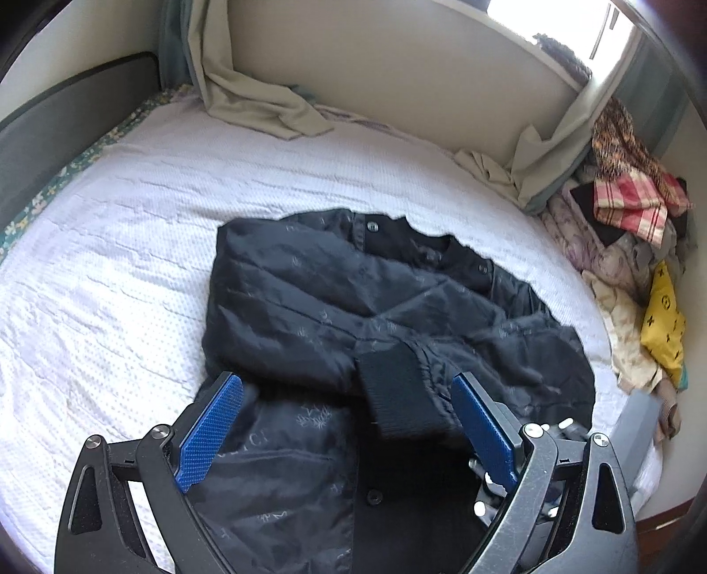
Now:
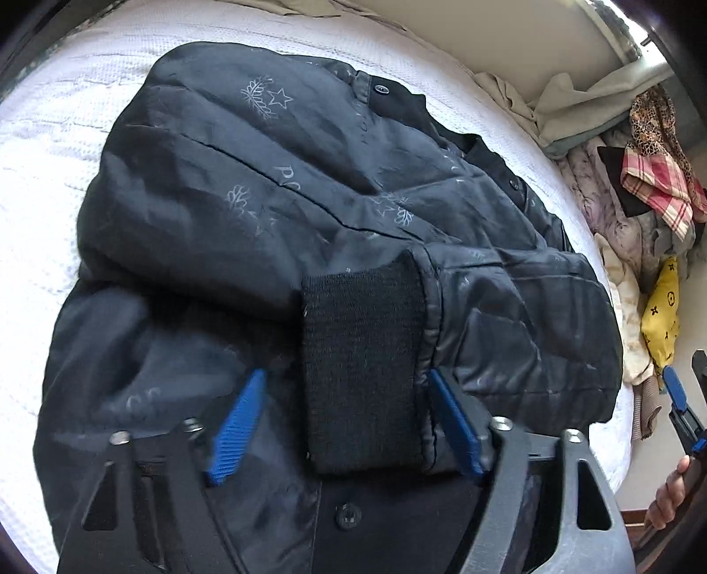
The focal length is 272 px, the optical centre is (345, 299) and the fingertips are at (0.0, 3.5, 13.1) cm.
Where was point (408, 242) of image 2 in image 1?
[395, 342]
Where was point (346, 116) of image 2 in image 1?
[350, 268]
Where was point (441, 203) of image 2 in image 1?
[414, 313]
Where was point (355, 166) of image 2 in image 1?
[360, 301]
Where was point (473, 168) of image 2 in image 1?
[438, 277]
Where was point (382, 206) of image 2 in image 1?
[378, 323]
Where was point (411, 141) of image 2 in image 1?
[393, 273]
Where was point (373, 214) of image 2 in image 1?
[373, 329]
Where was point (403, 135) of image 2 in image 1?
[387, 269]
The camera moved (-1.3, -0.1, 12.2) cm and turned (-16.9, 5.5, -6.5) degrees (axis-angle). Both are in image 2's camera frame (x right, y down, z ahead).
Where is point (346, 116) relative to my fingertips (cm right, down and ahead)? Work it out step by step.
Match in image 1: (350, 268)
Lens distortion: too large to triangulate
Depth: about 14.0 cm
Right of the camera: about 0.1 cm
Down from the camera: about -11.3 cm
From the fingertips = (right, down, depth) - fingertips = (0.1, -11.3, 14.0) - (0.0, 3.5, 13.1) = (0.1, -14.8, 0.9) cm
Would the fingertips close on that exact spot? no
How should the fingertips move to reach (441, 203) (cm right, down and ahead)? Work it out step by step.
Match in image 1: (414, 313)
Lens distortion: too large to triangulate
Depth: about 16.3 cm
Right of the camera: about 6.3 cm
Down from the camera: about -6.3 cm
From the fingertips = (right, down, depth) - fingertips = (6.3, -6.3, 16.3) - (0.0, 3.5, 13.1) = (6.3, -9.8, 3.2) cm
Would the fingertips close on that exact spot? no
